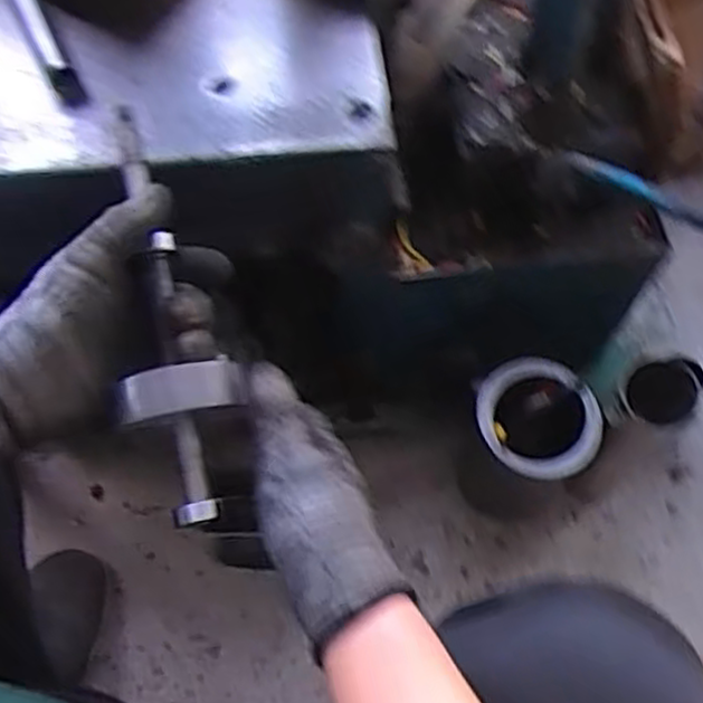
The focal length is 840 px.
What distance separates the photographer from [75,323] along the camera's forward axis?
1.475ft

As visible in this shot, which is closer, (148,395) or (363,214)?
(148,395)

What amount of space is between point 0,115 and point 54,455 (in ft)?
1.452

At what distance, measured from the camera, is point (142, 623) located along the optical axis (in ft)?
2.907

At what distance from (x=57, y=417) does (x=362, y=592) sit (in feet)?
0.618

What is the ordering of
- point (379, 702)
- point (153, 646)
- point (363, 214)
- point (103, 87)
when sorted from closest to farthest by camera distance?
point (379, 702)
point (103, 87)
point (363, 214)
point (153, 646)

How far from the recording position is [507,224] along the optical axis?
80.6 cm

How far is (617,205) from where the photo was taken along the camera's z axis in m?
0.788

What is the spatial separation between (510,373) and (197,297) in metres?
0.423

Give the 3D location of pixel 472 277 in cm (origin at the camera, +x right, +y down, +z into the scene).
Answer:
(11.3, -6.8, 79.3)

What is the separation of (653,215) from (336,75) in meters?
0.350

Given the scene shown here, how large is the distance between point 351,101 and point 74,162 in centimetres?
20.0

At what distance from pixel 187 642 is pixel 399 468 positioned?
29.8cm

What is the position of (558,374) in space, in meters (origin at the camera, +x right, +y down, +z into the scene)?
(0.204, 0.023, 0.827)

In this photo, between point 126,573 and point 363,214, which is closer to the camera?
point 363,214

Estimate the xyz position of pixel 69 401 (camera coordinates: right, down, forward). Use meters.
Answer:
(-0.149, 0.027, 0.451)

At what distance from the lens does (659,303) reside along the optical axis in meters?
1.017

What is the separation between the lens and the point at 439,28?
0.732 m

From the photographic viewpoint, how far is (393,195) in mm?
686

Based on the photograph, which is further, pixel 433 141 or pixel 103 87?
pixel 433 141

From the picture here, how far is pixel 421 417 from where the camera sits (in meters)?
0.988

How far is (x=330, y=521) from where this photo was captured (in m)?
0.422

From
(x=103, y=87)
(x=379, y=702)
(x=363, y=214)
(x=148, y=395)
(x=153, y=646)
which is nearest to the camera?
(x=379, y=702)
